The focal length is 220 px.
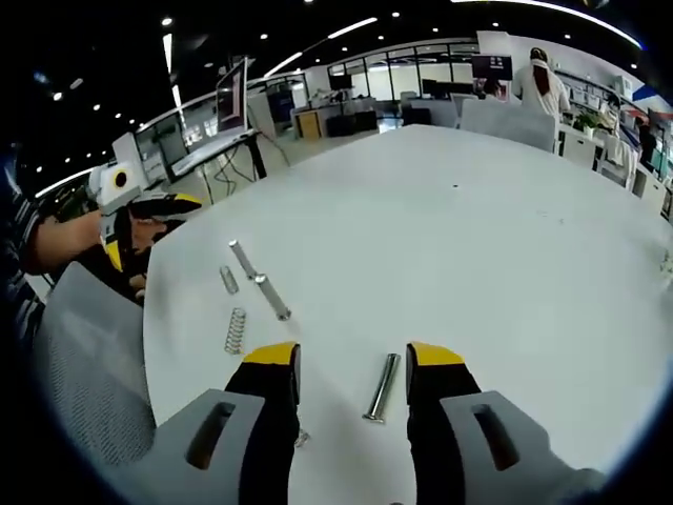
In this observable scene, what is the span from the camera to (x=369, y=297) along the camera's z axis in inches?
8.77

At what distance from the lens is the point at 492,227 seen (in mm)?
270

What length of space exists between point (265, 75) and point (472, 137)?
609.3 cm

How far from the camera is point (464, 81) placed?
11.222 ft

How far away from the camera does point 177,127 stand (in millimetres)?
3611

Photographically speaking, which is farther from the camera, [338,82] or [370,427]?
[338,82]

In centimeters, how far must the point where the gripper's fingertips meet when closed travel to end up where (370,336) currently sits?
6.7

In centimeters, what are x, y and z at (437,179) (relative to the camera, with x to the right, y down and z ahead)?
(19.1, -14.4, 41.6)

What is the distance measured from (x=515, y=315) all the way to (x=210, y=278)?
1.296ft

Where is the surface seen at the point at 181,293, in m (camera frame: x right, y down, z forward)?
(-0.261, 0.070, 0.280)

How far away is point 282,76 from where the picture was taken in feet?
14.693

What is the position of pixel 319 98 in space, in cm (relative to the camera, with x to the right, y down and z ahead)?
(-63.8, -370.3, 454.1)

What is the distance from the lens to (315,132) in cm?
458.6

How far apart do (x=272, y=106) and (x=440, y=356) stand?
6134 millimetres

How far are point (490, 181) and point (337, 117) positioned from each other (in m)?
4.969

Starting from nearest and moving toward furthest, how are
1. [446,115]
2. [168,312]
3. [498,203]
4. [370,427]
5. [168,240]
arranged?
[370,427], [168,312], [498,203], [168,240], [446,115]

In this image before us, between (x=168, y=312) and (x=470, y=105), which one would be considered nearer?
(x=168, y=312)

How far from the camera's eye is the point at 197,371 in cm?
17.4

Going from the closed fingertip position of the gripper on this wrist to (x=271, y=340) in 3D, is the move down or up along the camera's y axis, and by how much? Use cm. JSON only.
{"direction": "down", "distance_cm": 2.8}

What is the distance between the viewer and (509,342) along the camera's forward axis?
0.478 feet

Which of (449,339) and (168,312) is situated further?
(168,312)

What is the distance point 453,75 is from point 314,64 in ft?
12.067

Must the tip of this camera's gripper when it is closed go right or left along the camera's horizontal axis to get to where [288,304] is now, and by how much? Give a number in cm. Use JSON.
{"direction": "left", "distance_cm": 6.6}

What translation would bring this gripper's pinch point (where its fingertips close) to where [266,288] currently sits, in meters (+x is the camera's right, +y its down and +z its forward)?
(-0.075, -0.026, 0.066)

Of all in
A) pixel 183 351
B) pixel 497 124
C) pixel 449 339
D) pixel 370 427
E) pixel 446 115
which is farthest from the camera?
pixel 446 115

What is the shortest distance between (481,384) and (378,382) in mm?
85

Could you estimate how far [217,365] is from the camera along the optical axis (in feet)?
0.590
